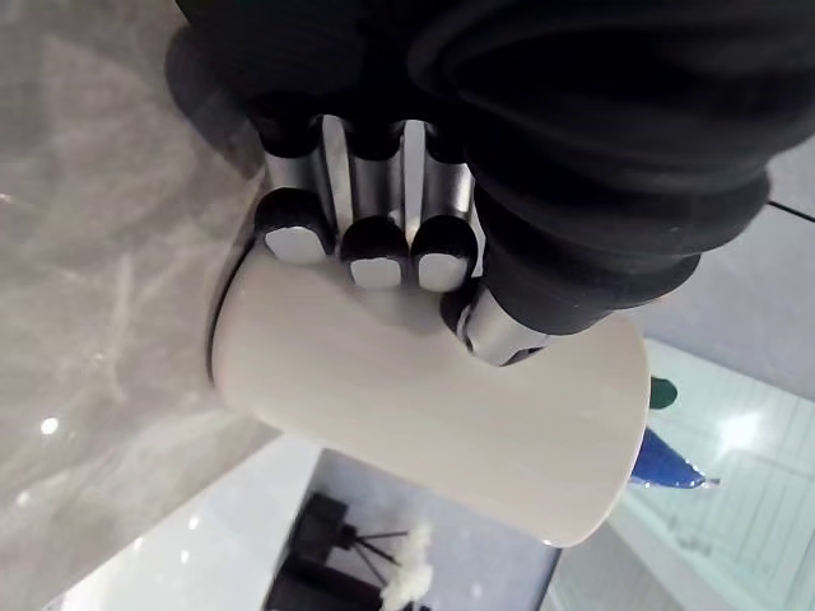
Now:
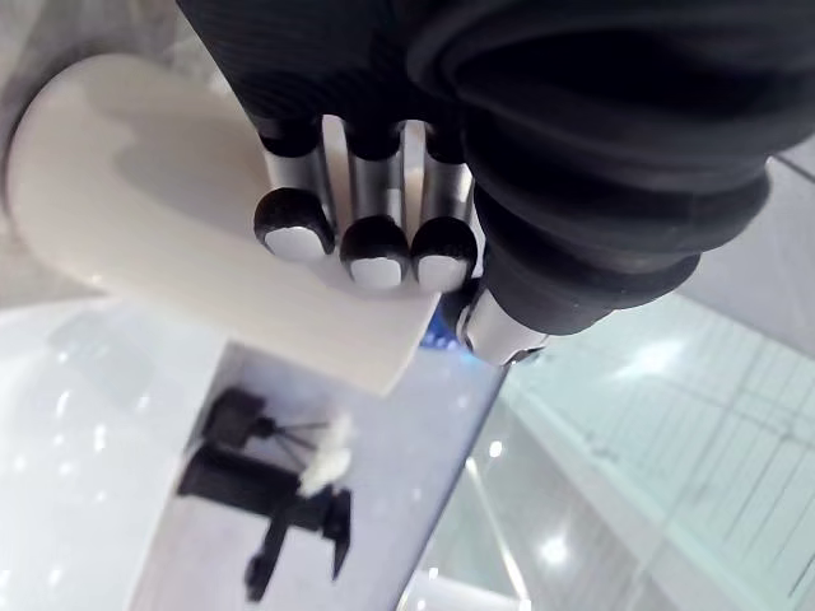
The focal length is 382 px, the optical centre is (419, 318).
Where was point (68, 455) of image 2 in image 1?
[176, 574]
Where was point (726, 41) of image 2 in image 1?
on the gripper
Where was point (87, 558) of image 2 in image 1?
out of view
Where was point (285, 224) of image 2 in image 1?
on the gripper
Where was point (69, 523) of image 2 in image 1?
out of view
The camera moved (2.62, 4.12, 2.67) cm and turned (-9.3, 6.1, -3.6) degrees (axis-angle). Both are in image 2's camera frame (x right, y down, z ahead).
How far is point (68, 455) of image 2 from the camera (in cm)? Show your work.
Same point in image 1: (176, 574)
Lens distortion: small
Corrected for the turn = (176, 574) rotated by (9.3, -6.1, 3.6) degrees = (126, 491)
Disparity in x = 126 − 68 = 58 px
Pixels from centre = 126 − 419 = -293 px
Depth = (focal length × move right − pixels from centre × move ahead) / disparity = (382 × 2.62 − (-293) × 2.67) / 58 = (1000.84 − (-782.31)) / 58 = 1783.15 / 58 = 30.7 cm
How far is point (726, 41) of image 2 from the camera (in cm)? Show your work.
Same point in image 1: it moves with the camera, so can't triangulate
Depth by eye ≈ 3.8 cm
